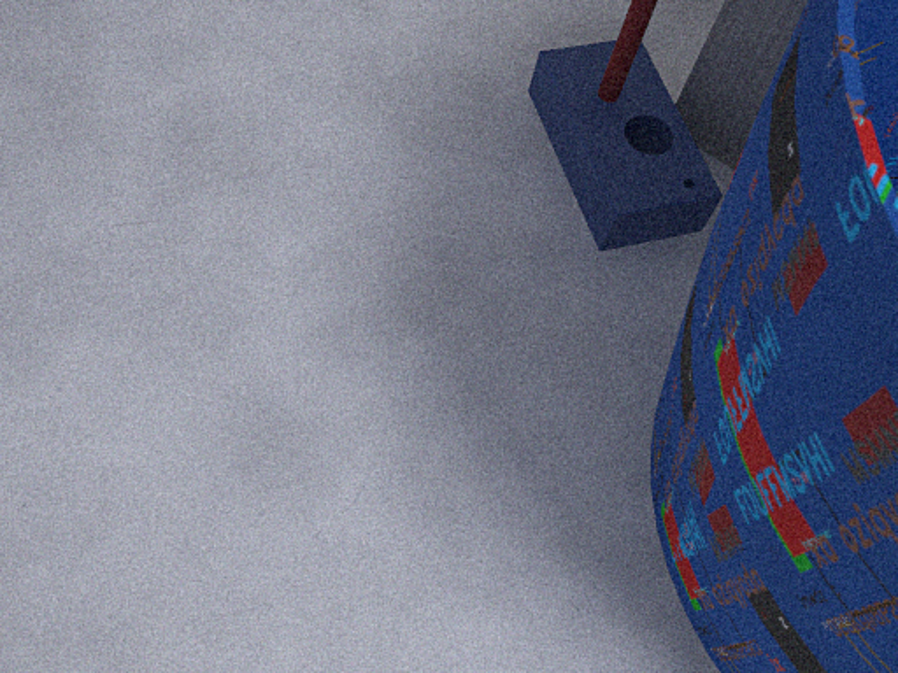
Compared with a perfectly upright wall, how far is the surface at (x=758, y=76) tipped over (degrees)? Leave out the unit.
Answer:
0
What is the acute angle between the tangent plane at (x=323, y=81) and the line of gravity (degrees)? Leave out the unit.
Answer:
90
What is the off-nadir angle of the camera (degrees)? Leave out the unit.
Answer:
30
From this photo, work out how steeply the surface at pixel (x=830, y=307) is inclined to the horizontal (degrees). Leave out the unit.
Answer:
87
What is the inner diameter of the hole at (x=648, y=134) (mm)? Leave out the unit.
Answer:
19
